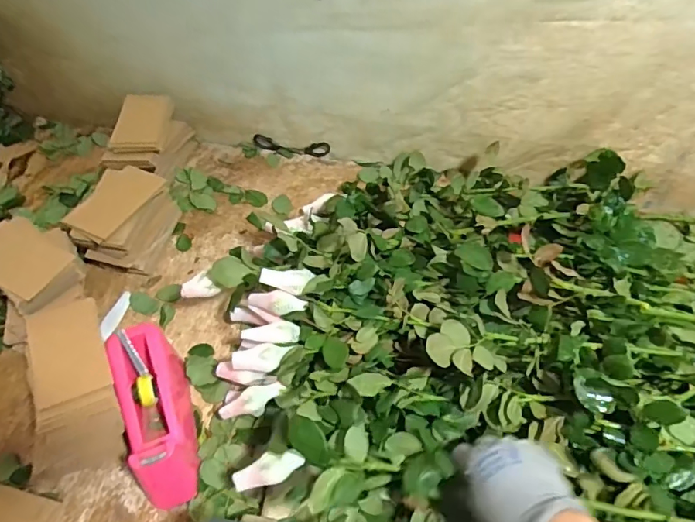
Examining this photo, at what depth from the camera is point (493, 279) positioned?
0.65 m

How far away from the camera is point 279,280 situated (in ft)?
2.13

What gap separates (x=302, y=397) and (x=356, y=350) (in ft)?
0.29

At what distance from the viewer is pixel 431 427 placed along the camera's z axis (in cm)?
57.4

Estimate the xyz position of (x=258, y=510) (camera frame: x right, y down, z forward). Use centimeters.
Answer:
(-10.6, 29.5, 58.5)

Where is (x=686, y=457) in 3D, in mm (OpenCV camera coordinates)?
(380, 220, 555)

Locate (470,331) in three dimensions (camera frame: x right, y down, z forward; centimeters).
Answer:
(15.0, 8.5, 60.2)

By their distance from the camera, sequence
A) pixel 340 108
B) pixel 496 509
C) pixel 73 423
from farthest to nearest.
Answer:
pixel 340 108, pixel 73 423, pixel 496 509

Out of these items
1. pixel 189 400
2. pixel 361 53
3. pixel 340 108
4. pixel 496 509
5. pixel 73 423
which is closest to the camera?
pixel 496 509

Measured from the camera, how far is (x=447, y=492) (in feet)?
1.85

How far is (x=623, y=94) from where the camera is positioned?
78.6cm

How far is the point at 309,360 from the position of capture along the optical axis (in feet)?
2.12

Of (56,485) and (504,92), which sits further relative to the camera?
(504,92)

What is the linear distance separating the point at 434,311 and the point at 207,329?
0.34 metres

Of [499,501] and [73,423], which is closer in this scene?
[499,501]

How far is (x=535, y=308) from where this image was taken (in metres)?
0.64

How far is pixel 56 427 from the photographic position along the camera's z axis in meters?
0.57

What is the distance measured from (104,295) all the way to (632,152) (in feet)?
2.98

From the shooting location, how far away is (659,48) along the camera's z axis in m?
0.71

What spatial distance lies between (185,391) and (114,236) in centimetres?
24.8
